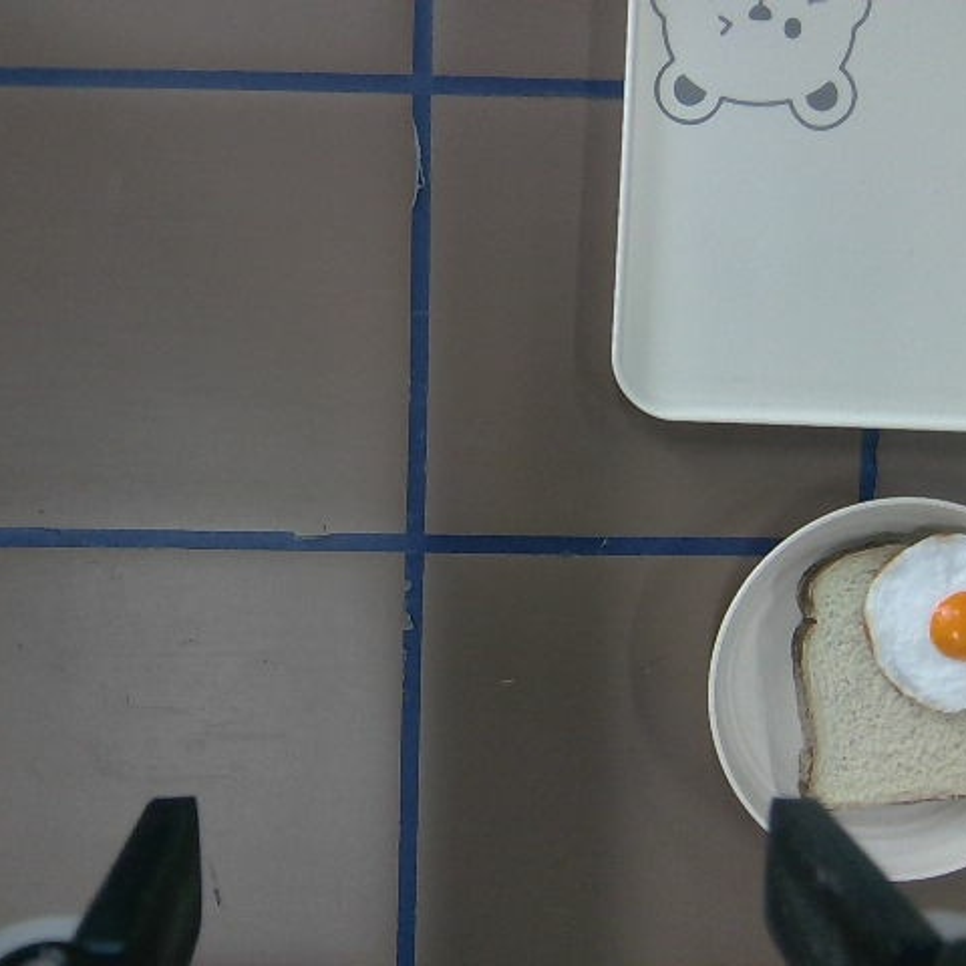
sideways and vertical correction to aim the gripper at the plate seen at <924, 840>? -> Adjust 10 inches right and 6 inches down.
